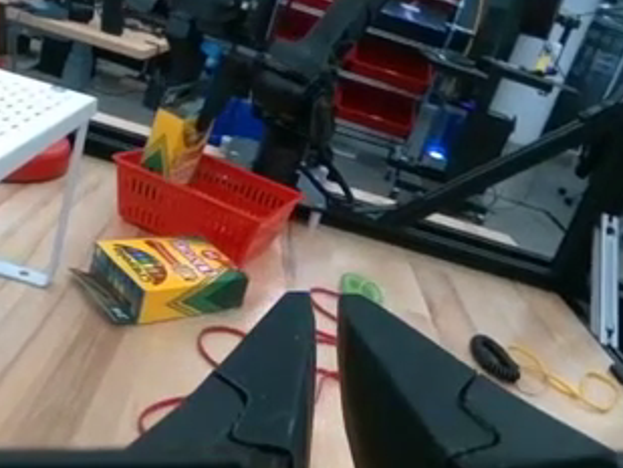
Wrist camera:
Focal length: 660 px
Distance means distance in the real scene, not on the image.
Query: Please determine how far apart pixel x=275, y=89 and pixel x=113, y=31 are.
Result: about 1.418 metres
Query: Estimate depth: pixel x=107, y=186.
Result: about 0.646 metres
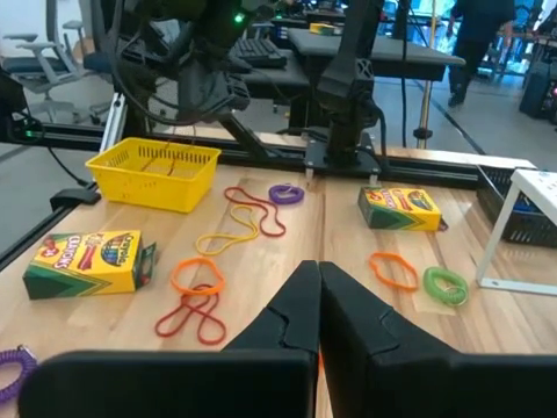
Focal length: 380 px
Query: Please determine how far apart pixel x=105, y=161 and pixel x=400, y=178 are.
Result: about 0.463 metres
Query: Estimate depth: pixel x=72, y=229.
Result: about 0.466 metres
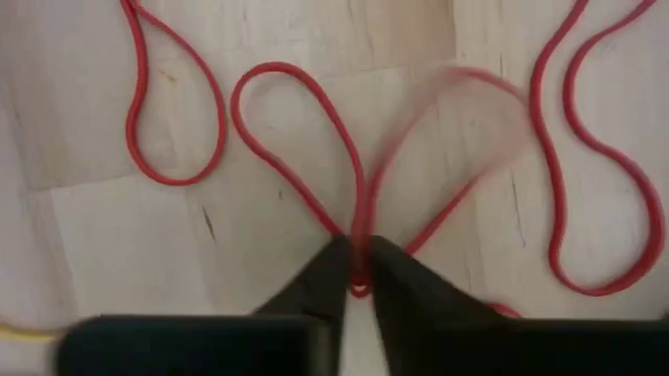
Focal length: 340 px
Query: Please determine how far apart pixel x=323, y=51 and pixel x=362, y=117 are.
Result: about 0.024 metres
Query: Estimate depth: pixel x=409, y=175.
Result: about 0.110 metres
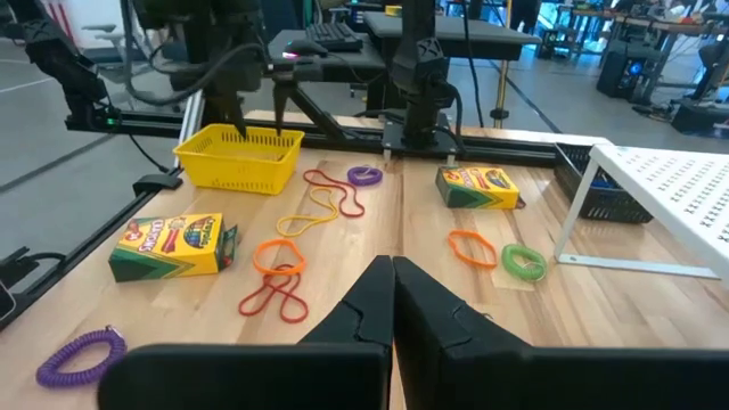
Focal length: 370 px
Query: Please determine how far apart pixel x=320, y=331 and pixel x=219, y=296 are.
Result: about 0.320 metres
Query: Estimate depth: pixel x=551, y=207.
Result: about 0.517 metres
